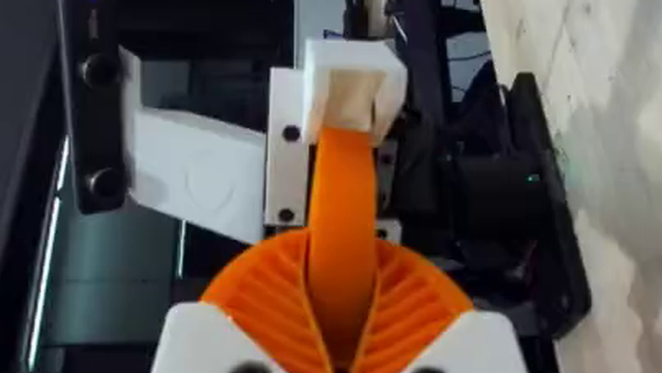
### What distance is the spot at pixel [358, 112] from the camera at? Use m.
Roughly 0.156 metres.

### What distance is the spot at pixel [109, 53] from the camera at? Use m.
Roughly 0.277 metres.

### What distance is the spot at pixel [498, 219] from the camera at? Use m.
Roughly 0.426 metres.

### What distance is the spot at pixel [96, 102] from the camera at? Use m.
Roughly 0.281 metres.

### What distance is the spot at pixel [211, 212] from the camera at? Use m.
Roughly 0.295 metres.

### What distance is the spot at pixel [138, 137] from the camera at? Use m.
Roughly 0.292 metres.

